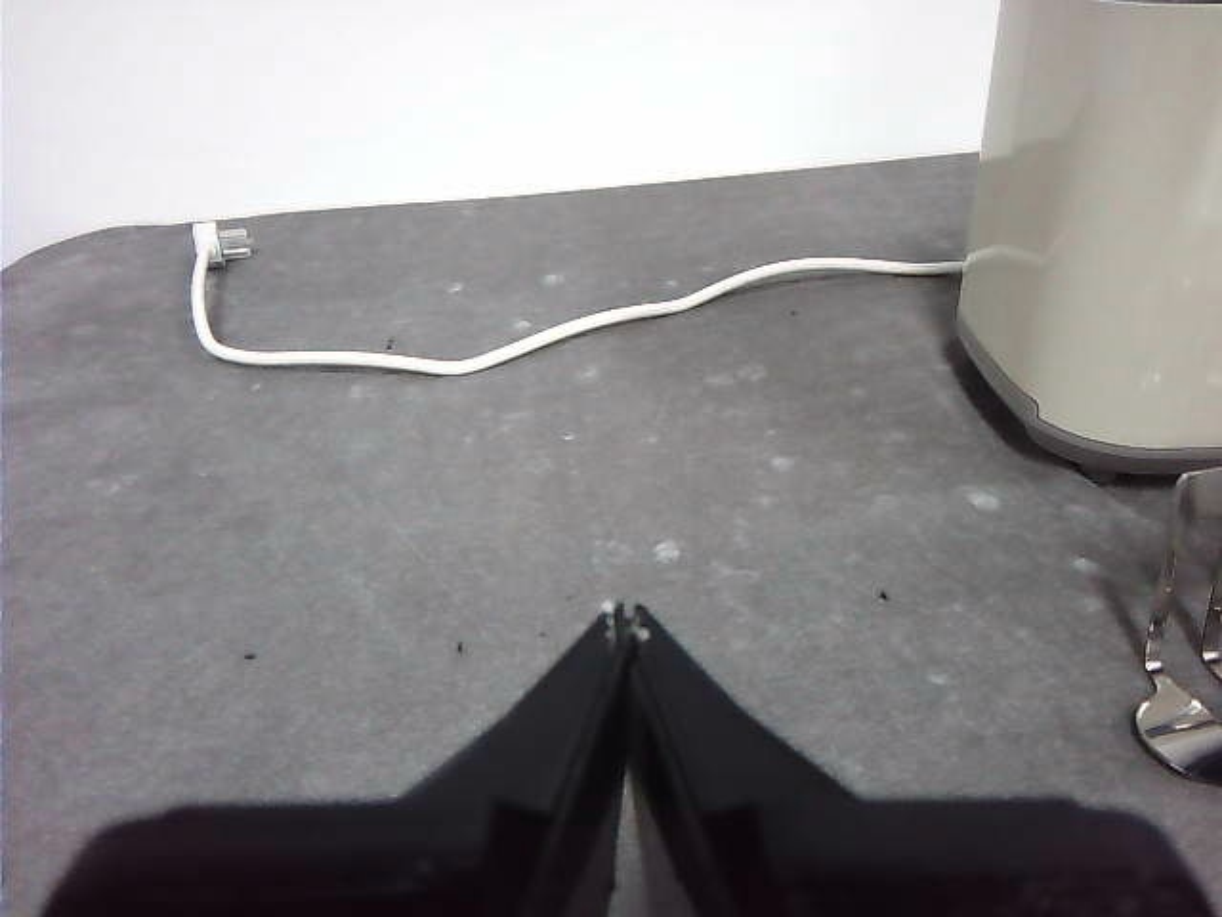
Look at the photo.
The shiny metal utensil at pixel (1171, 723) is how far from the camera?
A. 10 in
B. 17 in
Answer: A.
